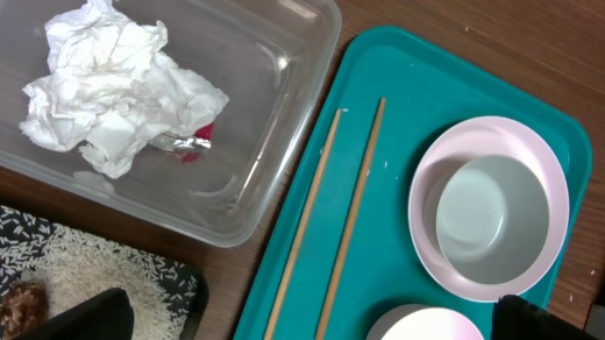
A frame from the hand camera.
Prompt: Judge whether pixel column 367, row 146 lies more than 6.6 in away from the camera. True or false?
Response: True.

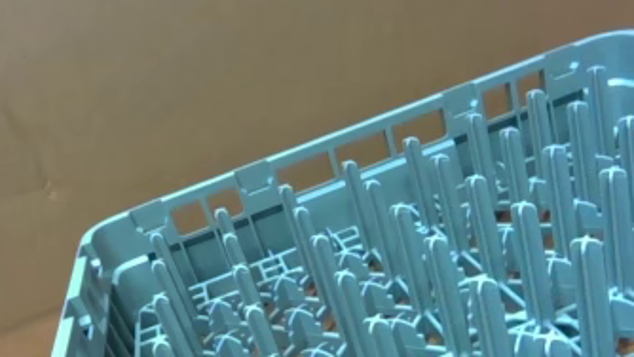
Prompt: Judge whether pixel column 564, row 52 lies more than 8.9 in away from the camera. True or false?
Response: True.

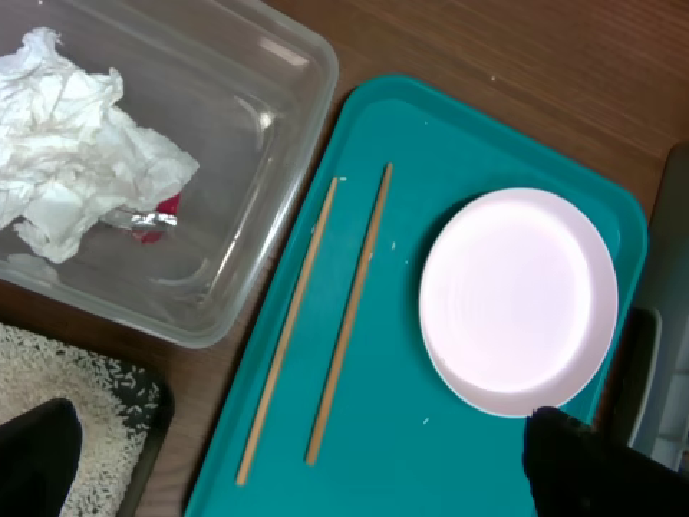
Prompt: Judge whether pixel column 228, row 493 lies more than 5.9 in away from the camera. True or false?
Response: True.

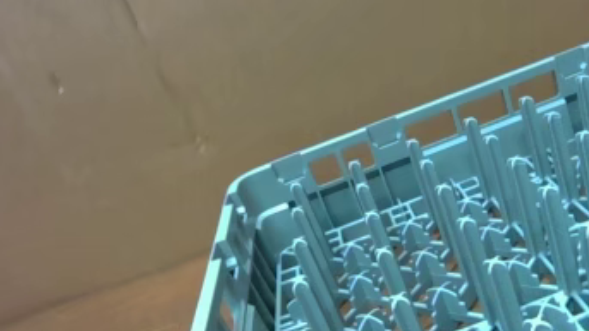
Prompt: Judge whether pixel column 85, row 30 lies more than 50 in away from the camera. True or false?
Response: False.

